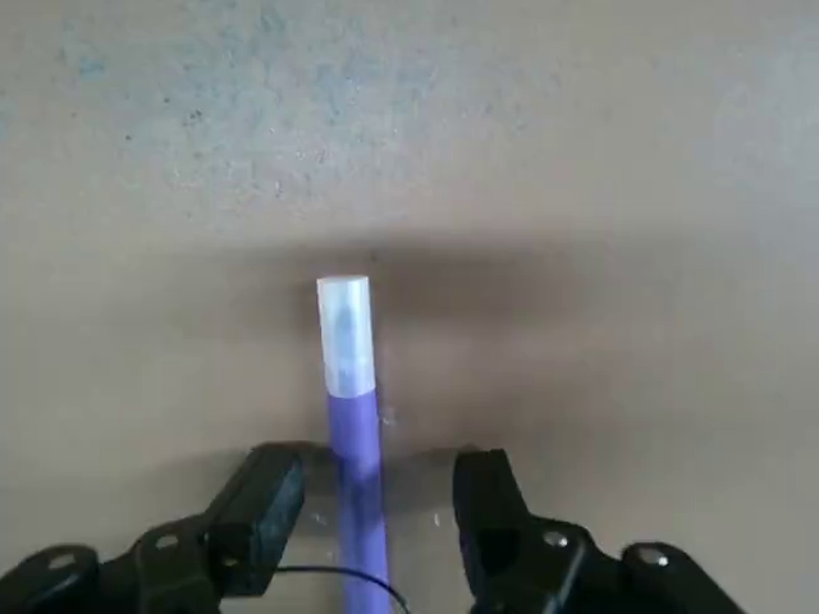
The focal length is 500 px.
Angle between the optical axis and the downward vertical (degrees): 10
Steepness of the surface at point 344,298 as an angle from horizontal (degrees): 0
